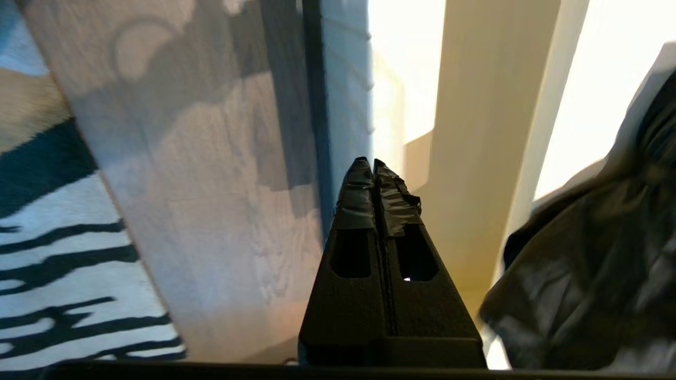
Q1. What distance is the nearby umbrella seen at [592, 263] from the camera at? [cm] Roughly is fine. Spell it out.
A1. seventeen centimetres

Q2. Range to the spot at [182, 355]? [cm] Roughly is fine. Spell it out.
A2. eighty centimetres

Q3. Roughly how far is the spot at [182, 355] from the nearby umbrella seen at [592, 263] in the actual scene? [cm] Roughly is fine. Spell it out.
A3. eighty-seven centimetres

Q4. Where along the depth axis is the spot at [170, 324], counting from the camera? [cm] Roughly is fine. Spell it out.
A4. seventy-five centimetres

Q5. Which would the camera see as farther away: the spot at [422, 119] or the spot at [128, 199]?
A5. the spot at [128, 199]

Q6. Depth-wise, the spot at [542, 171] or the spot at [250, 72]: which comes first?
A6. the spot at [542, 171]

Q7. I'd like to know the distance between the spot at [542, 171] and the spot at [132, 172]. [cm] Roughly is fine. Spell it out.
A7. sixty centimetres

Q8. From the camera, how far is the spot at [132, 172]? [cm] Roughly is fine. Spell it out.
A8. fifty-eight centimetres

